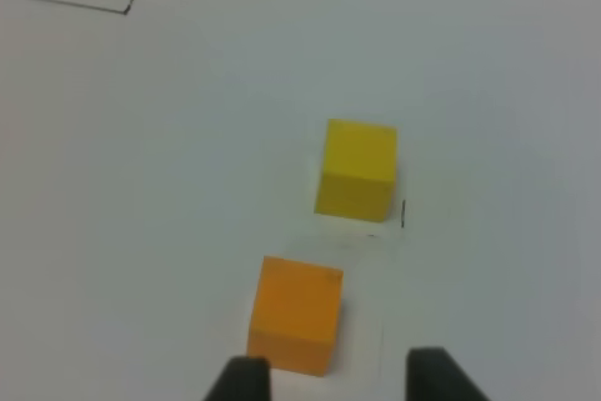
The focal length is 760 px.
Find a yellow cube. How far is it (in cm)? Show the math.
Pixel: (356, 166)
Opposite edges: (352, 217), (366, 122)
Span in the image = sqrt((366 - 352)^2 + (217 - 122)^2) = 96 px
Physical span ≈ 5.5 cm
Depth = focal length * physical span / span in the image = 760 * 5.5 / 96 = 43.5 cm
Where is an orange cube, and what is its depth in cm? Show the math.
Pixel: (298, 315)
Opposite edges: (286, 370), (305, 262)
Span in the image = sqrt((305 - 286)^2 + (370 - 262)^2) = 110 px
Physical span ≈ 5.5 cm
Depth = focal length * physical span / span in the image = 760 * 5.5 / 110 = 38.0 cm
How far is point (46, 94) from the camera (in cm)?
46.8
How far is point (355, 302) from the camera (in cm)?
40.4
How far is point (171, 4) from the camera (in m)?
0.536
